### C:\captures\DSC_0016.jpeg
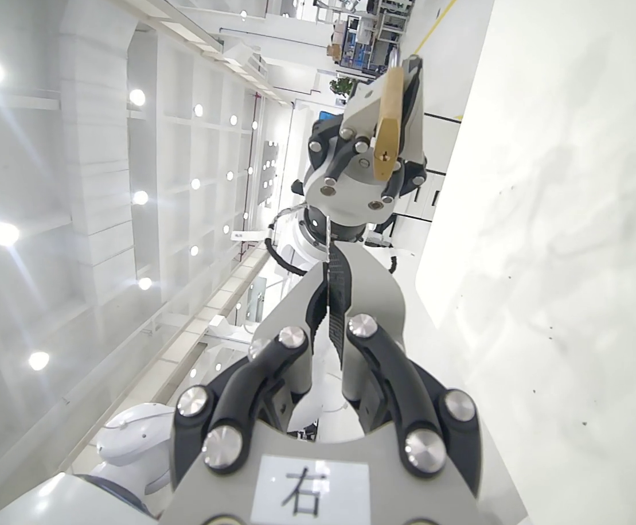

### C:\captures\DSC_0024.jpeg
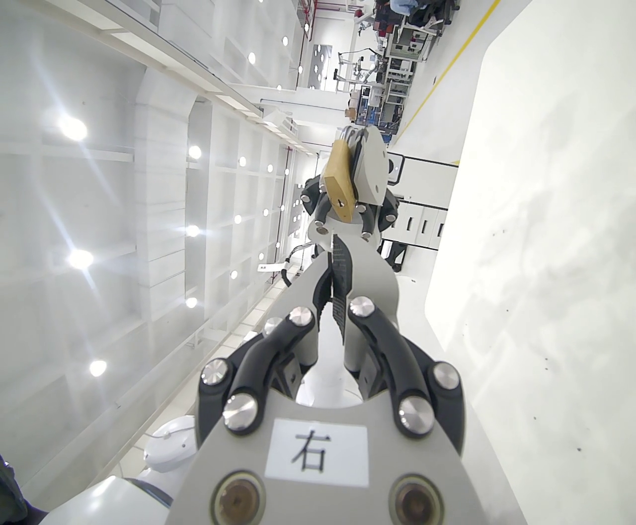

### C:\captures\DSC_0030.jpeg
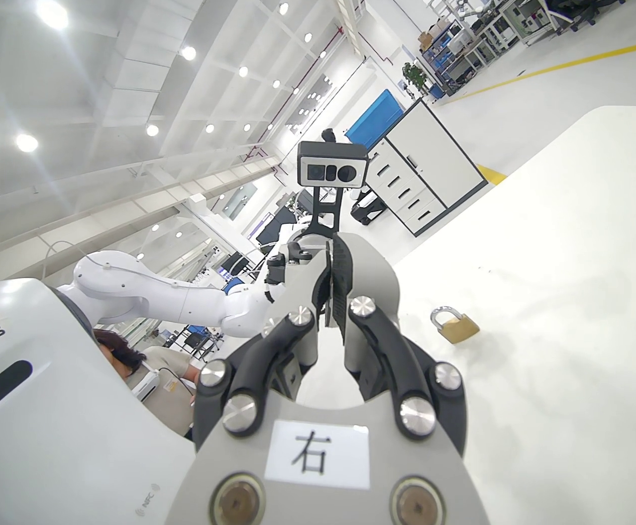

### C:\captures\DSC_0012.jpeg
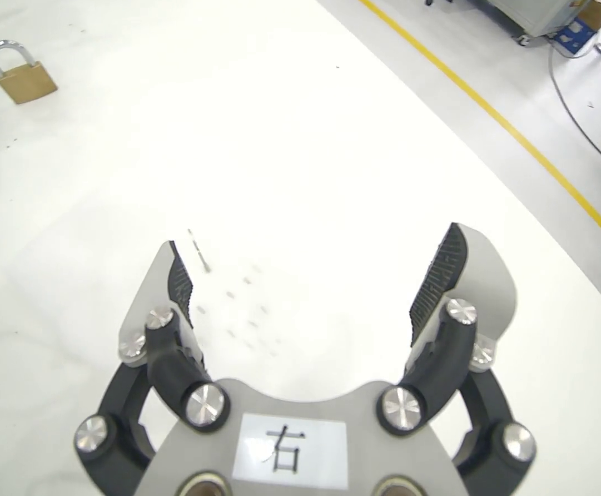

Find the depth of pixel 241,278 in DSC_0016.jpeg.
About 5.66 metres
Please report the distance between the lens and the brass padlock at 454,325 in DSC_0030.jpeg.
About 0.32 metres
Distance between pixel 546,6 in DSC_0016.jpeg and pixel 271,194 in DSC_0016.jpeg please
About 5.69 metres
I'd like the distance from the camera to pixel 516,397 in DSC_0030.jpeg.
About 0.23 metres
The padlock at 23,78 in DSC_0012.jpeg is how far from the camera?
About 0.23 metres
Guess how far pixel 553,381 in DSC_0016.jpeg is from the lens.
About 0.23 metres
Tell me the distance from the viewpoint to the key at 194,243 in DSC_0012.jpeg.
About 0.23 metres
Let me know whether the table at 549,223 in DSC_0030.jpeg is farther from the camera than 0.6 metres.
No
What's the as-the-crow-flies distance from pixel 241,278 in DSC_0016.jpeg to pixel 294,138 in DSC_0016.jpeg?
About 3.05 metres
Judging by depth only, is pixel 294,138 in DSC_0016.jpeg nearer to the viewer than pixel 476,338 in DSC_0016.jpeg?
No
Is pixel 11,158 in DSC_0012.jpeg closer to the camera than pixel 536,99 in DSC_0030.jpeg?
Yes
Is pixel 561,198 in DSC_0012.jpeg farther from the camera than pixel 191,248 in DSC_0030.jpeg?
No
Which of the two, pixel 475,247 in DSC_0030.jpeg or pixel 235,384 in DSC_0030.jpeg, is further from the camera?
Pixel 475,247 in DSC_0030.jpeg
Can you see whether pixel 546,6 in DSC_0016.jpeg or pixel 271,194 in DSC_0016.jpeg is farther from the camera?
Pixel 271,194 in DSC_0016.jpeg
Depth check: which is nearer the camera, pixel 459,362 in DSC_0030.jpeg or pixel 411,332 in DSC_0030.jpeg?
Pixel 459,362 in DSC_0030.jpeg
